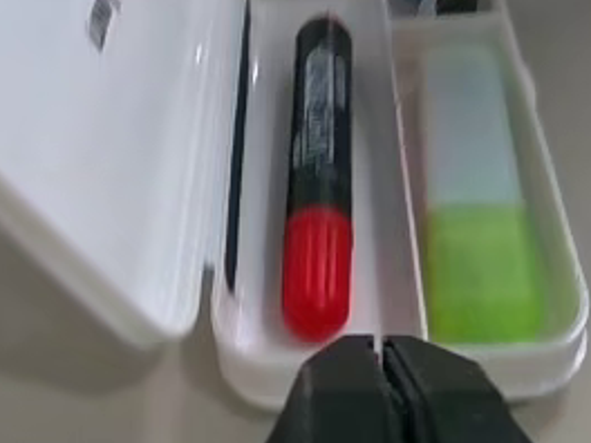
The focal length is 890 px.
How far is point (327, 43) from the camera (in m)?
0.255
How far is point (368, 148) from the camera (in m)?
0.248
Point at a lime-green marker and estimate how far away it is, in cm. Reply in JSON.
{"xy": [471, 198], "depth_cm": 21.4}
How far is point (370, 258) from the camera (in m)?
0.222
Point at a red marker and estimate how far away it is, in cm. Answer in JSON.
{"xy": [321, 173], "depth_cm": 22.1}
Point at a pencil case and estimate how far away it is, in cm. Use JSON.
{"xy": [50, 83], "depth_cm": 17.3}
